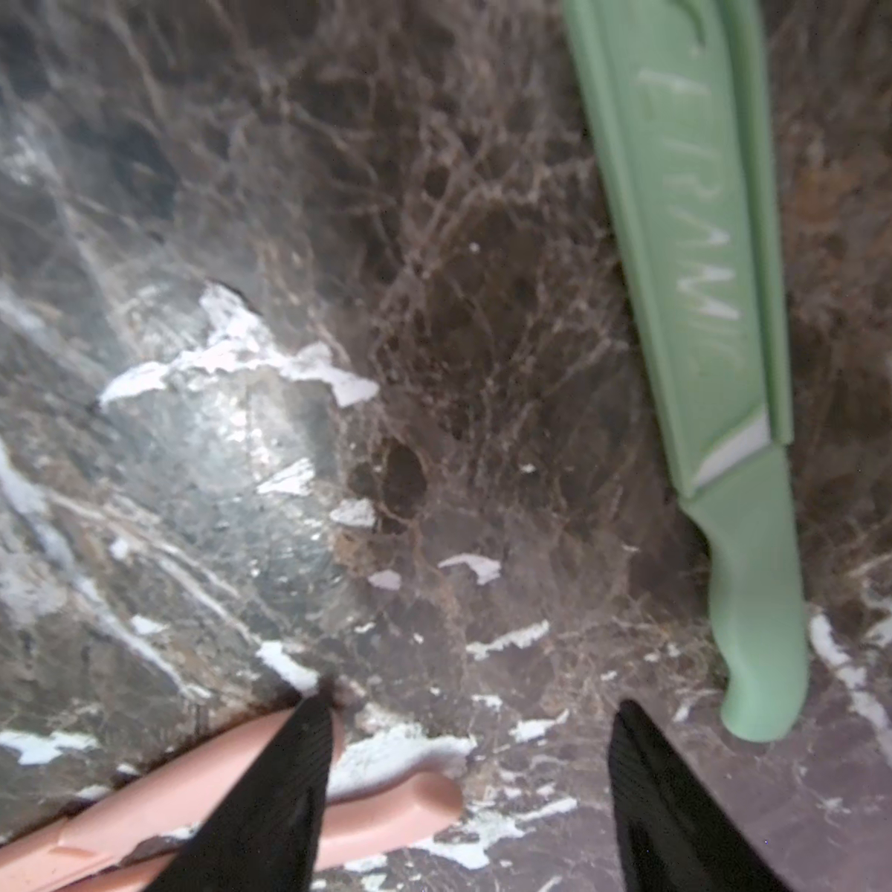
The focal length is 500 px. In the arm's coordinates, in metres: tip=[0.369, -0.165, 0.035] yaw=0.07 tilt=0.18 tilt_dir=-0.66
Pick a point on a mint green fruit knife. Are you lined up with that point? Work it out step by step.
Mint green fruit knife: at (671, 63)
Where the gripper would land: (457, 631)
Error right in the picture ~ 0.028 m
Error up in the picture ~ 0.097 m
Picture right, in the arm's axes = (cos(yaw), sin(yaw)) = (cos(0.07), sin(0.07)) = (0.998, 0.070)
Picture up, in the arm's axes = (-sin(yaw), cos(yaw)) = (-0.070, 0.998)
Move = error right * picture right + error up * picture up = 0.028 * (0.998, 0.070) + 0.097 * (-0.070, 0.998) = (0.021, 0.099) m
Goal = tip + move = (0.369, -0.165) + (0.021, 0.099) = (0.390, -0.066) m
Length of the move = sqrt(0.021**2 + 0.099**2) = 0.101 m
Lined up (within 0.02 m)? 0.101 >= 0.02, so no
